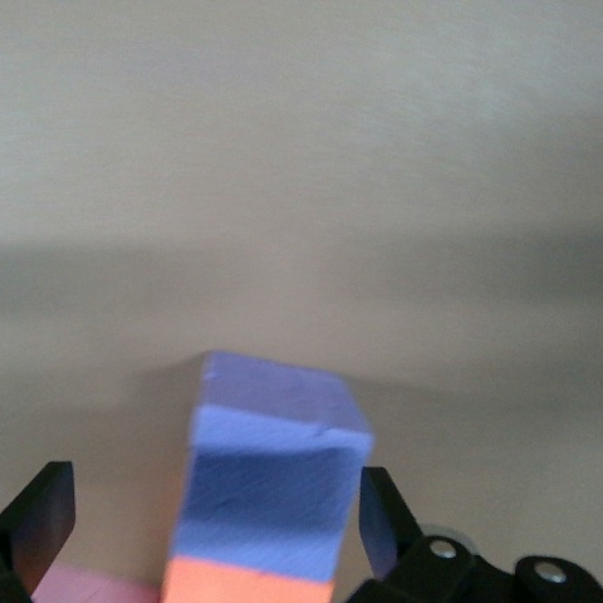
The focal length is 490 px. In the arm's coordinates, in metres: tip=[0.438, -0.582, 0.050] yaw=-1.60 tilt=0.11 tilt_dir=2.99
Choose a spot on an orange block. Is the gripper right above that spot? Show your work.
Orange block: pixel (245, 583)
Spot straight below the gripper: (218, 491)
Gap right in the image ≈ 0.009 m
Gap up in the image ≈ -0.034 m
Image right, in the arm's axes = (cos(yaw), sin(yaw)) = (cos(-1.60), sin(-1.60)) = (-0.029, -1.000)
Image up, in the arm's axes = (-sin(yaw), cos(yaw)) = (1.000, -0.029)
Move = gap right × image right + gap up × image up = 0.009 × (-0.029, -1.000) + (-0.034) × (1.000, -0.029) = (-0.034, -0.008) m
Goal = tip + move = (0.438, -0.582) + (-0.034, -0.008) = (0.404, -0.590) m
Distance to move = √((-0.034)² + (-0.008)²) = 0.035 m
Lined up (within 0.02 m)? 0.035 ≥ 0.02, so no
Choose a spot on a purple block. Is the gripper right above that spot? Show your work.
Purple block: pixel (275, 457)
Spot straight below the gripper: (218, 491)
Gap right in the image ≈ 0.020 m
Gap up in the image ≈ 0.014 m
Image right, in the arm's axes = (cos(yaw), sin(yaw)) = (cos(-1.60), sin(-1.60)) = (-0.029, -1.000)
Image up, in the arm's axes = (-sin(yaw), cos(yaw)) = (1.000, -0.029)
Move = gap right × image right + gap up × image up = 0.020 × (-0.029, -1.000) + 0.014 × (1.000, -0.029) = (0.013, -0.020) m
Goal = tip + move = (0.438, -0.582) + (0.013, -0.020) = (0.451, -0.602) m
Distance to move = √(0.013² + (-0.020)²) = 0.024 m
Lined up (within 0.02 m)? 0.024 ≥ 0.02, so no
